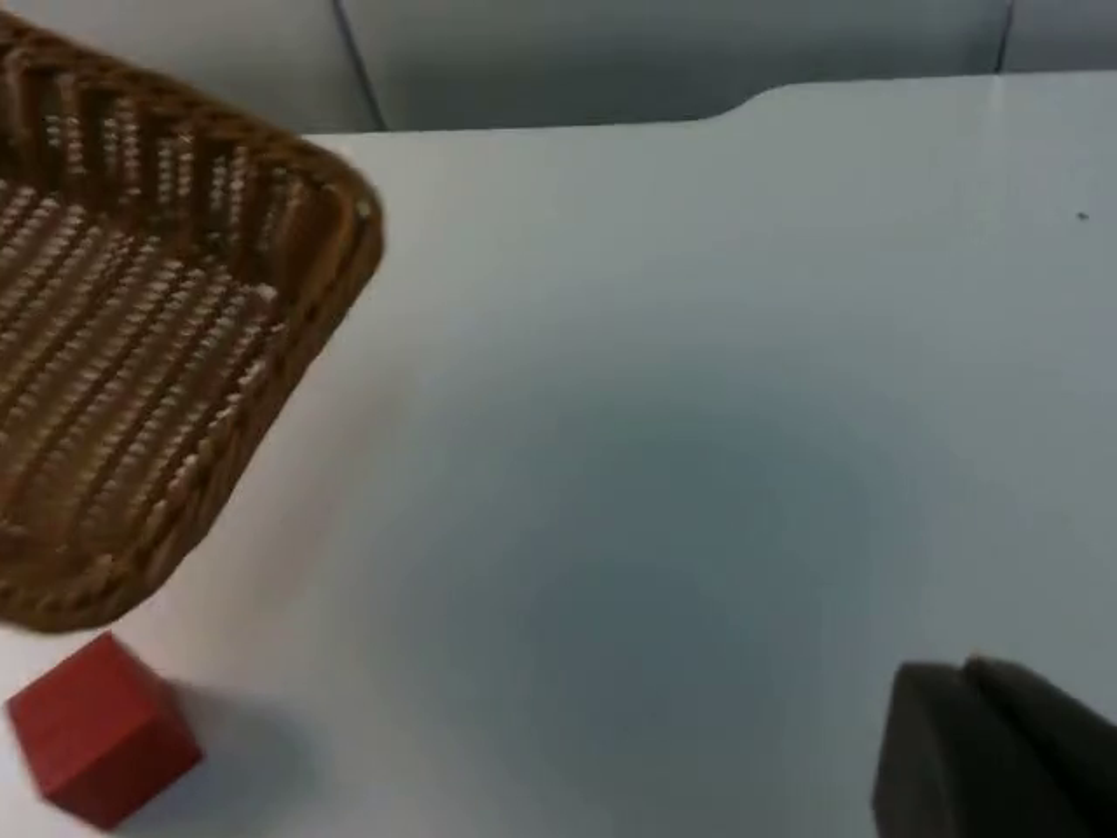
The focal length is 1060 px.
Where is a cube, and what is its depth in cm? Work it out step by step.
Pixel: (103, 730)
Edge pixels: (54, 667), (147, 800)
Size in the image = sqrt((147 - 54)**2 + (800 - 667)**2) = 162 px
Real size ~ 6.7 cm
Depth = focal length * real size / size in the image = 1060 * 6.7 / 162 = 43.8 cm
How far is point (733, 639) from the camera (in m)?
0.450
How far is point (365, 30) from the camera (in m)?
0.708
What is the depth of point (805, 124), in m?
0.623
